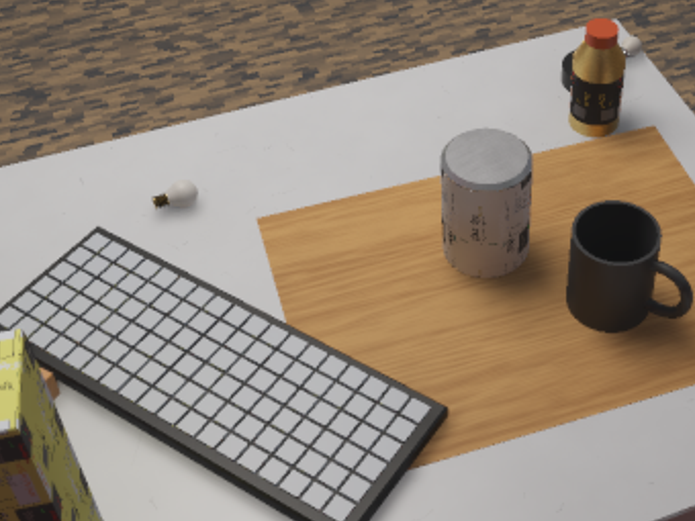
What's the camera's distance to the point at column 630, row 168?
Roughly 105.5 cm.
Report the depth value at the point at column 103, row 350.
Roughly 94.5 cm.
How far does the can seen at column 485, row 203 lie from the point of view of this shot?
Roughly 90.9 cm.
